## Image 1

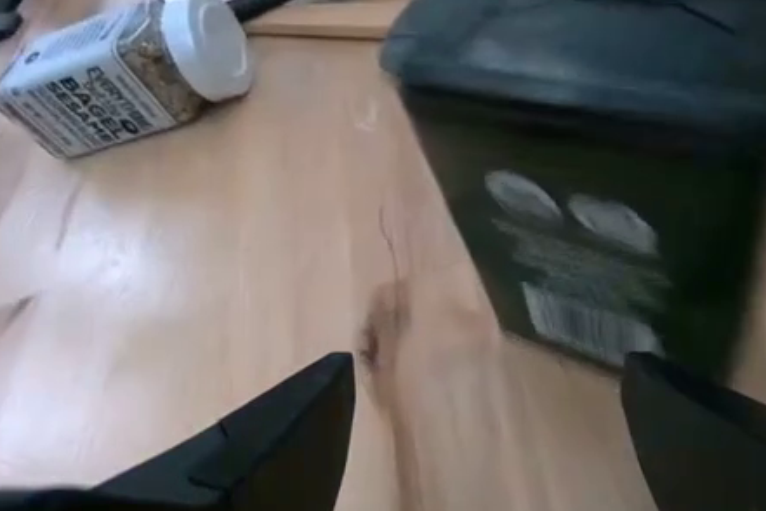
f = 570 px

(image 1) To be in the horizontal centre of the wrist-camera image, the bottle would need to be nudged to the right.
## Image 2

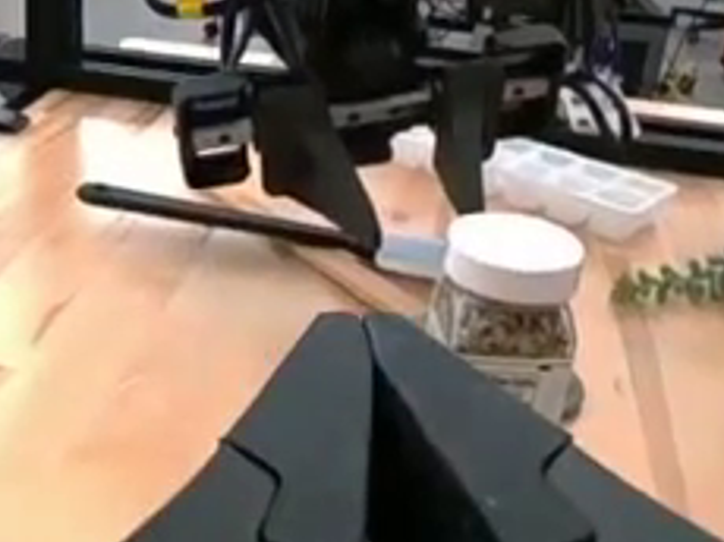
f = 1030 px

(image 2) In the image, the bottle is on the right.
